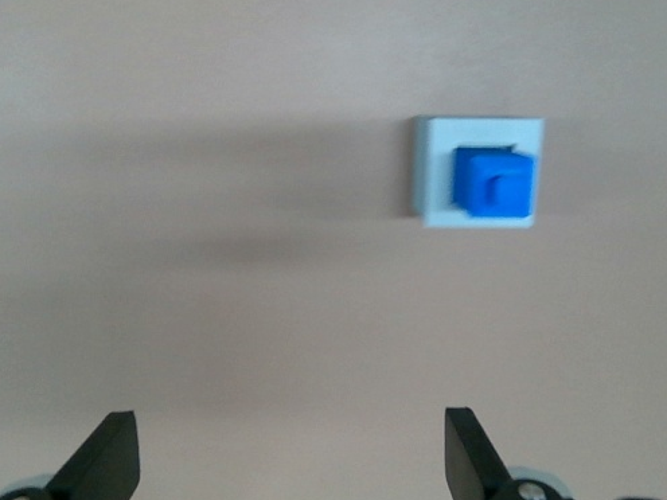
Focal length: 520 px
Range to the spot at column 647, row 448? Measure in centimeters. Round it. 59 cm
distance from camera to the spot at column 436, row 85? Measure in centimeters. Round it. 48 cm
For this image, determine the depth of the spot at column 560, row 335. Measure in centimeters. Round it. 55 cm
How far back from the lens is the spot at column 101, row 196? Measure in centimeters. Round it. 51 cm
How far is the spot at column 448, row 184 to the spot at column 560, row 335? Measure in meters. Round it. 0.24 m
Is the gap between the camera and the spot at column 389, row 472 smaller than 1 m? Yes
